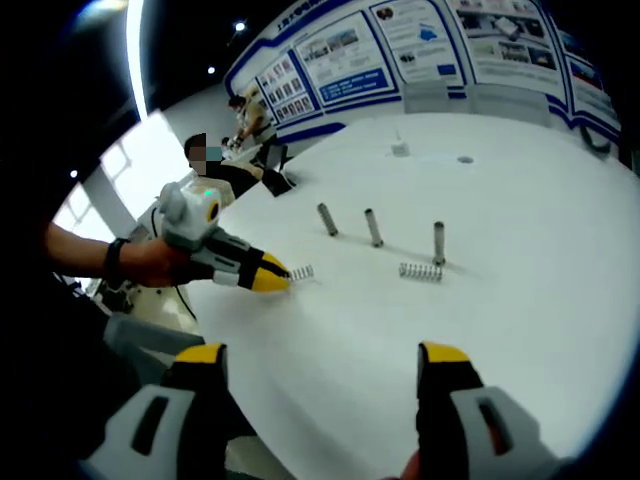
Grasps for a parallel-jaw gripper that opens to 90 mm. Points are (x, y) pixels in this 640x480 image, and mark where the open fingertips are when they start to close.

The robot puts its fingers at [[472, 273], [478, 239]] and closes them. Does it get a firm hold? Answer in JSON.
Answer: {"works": false, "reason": "misses"}

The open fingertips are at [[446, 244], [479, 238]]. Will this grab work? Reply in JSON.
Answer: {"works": false, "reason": "finger_hits_object"}

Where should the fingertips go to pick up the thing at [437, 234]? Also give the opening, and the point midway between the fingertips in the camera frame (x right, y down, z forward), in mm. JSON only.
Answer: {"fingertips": [[421, 248], [456, 243]], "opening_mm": 43, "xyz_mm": [129, -2, 210]}

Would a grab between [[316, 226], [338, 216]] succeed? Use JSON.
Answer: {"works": true}

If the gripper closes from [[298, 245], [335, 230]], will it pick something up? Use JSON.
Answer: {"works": false, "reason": "misses"}

